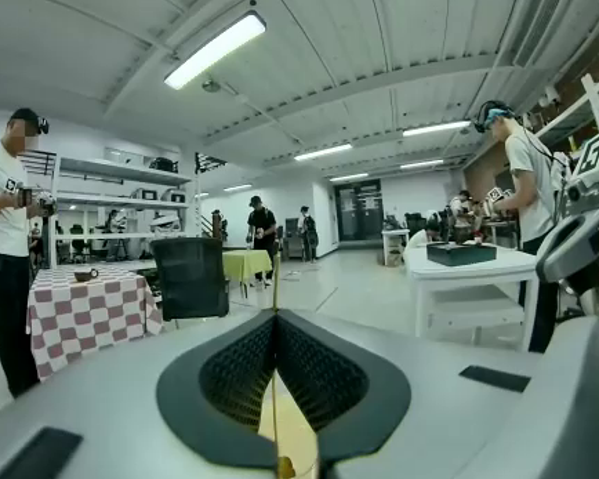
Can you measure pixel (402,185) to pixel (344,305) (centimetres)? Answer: About 446.6 centimetres, straight-line.
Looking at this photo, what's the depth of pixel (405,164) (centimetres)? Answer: Approximately 528.2 centimetres.
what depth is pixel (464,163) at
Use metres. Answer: Around 4.968 metres.
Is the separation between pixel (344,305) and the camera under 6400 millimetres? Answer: yes
